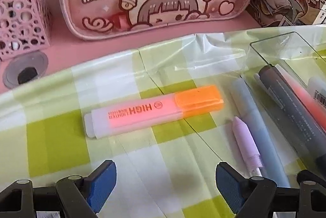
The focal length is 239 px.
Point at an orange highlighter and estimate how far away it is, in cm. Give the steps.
Position in the image: (155, 112)
Edges: (84, 126), (221, 95)
Span in pixels = √((221 - 84)² + (126 - 95)²) = 140 px
Real span ≈ 12.0 cm
Distance from the camera = focal length × real span / span in pixels = 239 × 12.0 / 140 = 20.5 cm
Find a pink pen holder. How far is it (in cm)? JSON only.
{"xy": [13, 21], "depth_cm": 20.6}
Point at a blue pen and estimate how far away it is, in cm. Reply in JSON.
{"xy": [259, 126], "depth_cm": 19.2}
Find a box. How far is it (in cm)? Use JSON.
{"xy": [289, 49], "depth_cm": 24.0}
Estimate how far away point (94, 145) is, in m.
0.189
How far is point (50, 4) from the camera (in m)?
0.264
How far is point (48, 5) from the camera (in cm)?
26.3
